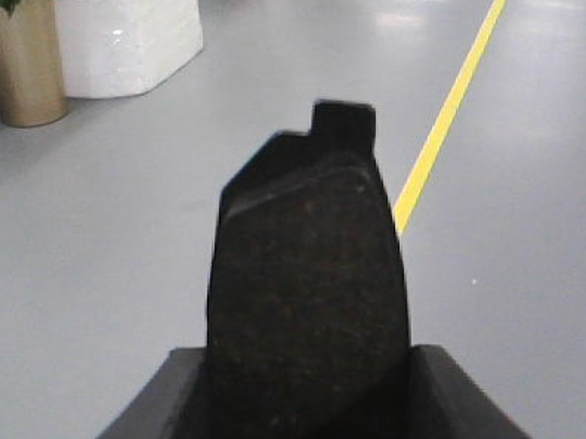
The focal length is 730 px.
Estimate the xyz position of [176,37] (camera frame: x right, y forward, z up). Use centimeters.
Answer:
(-49.7, 313.7, 78.0)

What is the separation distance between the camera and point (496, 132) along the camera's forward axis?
255.0 centimetres

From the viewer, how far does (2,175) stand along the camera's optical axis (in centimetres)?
240.0

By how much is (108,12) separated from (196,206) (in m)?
1.02

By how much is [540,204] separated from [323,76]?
48.67 inches

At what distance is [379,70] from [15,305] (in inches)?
73.02

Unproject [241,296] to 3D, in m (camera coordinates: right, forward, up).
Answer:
(-0.008, 0.119, -0.013)

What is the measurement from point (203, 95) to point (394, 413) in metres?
2.87

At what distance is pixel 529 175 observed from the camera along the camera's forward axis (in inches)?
89.75

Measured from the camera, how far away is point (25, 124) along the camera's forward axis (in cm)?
272.1

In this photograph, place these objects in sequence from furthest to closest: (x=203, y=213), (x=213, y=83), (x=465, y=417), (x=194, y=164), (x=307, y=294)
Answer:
(x=213, y=83), (x=194, y=164), (x=203, y=213), (x=307, y=294), (x=465, y=417)

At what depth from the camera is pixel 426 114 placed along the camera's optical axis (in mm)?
2693

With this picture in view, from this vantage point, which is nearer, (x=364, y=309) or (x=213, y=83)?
(x=364, y=309)

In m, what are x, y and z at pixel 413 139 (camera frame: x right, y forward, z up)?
(0.417, 2.518, 0.277)

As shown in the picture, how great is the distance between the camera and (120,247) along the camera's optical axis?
200.6 cm

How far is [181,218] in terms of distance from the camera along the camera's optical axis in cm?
212.7

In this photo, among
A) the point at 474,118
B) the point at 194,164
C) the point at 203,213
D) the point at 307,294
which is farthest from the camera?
the point at 474,118

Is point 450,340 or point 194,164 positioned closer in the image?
point 450,340

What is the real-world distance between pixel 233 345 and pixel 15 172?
247.3 centimetres

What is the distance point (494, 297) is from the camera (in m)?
1.77

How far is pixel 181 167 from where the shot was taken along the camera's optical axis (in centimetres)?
239.5

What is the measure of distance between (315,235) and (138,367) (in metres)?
1.55

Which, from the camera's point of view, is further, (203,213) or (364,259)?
(203,213)
